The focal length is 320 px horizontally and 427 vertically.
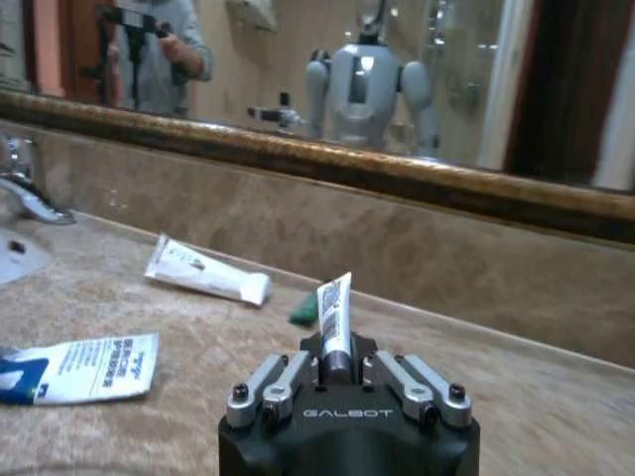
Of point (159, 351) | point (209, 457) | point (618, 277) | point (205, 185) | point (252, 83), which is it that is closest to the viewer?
point (209, 457)

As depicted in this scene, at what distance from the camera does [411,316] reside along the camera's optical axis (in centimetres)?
49.7

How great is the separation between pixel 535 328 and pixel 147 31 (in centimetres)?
164.4

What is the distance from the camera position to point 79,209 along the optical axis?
69.8 centimetres

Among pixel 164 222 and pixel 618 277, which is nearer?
pixel 618 277

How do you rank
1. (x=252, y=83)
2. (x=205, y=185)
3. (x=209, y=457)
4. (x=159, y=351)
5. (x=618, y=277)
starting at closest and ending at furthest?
(x=209, y=457)
(x=159, y=351)
(x=618, y=277)
(x=205, y=185)
(x=252, y=83)

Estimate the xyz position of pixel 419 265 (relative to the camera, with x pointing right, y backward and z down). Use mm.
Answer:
(158, -512, 24)

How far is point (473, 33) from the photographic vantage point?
2.06 meters

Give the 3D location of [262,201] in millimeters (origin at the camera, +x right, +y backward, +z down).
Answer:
(-101, -574, -57)

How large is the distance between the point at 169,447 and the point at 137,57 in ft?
5.21

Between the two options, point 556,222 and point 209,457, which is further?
point 556,222

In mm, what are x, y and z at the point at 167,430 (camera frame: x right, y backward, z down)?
(-119, -252, 109)

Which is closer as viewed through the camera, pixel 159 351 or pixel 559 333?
pixel 159 351

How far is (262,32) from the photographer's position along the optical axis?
2.57 meters

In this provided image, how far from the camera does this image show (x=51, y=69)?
1.96m

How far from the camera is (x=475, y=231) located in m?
0.48

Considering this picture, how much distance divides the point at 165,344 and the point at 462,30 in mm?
2342

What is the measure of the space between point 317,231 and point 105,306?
0.31 m

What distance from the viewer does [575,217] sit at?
0.44 meters

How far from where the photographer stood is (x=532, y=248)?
46.5cm

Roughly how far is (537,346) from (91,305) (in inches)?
23.74

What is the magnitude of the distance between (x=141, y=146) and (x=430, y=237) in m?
0.56

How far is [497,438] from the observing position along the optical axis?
0.972 ft
